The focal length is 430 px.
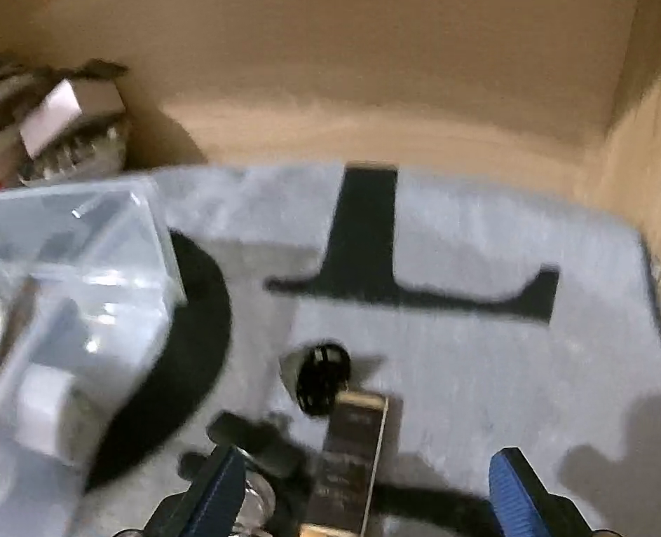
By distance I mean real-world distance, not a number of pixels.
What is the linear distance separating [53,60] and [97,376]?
0.342 metres

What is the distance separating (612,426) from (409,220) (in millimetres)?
182

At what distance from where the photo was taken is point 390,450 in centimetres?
16.6

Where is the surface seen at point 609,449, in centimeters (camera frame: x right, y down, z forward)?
(12.8, 7.8, 15.5)

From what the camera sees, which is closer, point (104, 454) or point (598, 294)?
point (104, 454)

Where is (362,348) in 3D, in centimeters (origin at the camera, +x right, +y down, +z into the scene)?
(1.5, 3.9, 21.0)

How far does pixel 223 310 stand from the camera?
23.2 centimetres

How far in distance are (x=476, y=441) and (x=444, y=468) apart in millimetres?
20

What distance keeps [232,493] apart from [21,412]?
0.118 m

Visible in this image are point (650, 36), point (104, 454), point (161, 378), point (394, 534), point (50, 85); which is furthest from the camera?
point (50, 85)

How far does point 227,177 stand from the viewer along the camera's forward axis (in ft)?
1.102

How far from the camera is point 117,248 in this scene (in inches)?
8.61

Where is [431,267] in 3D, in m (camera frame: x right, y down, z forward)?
(0.060, -0.001, 0.254)

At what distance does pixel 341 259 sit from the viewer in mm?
261

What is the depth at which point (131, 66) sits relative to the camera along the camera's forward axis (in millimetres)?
340

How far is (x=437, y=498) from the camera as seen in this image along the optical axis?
0.486 feet

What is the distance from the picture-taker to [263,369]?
0.202 meters

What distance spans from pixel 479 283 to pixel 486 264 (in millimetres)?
19

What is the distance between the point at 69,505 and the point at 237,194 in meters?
0.234

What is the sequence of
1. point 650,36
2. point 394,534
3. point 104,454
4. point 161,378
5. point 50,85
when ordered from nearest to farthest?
point 394,534 → point 104,454 → point 161,378 → point 650,36 → point 50,85

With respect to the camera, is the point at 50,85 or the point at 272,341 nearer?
the point at 272,341

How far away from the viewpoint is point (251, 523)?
0.458 ft

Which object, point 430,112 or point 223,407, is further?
point 430,112
